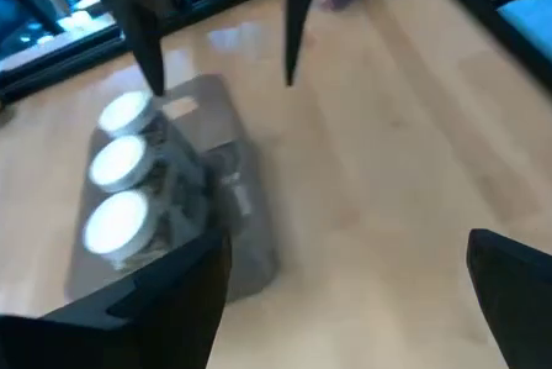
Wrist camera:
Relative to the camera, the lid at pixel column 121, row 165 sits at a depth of 283 mm.
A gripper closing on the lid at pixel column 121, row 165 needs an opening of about 44 mm.
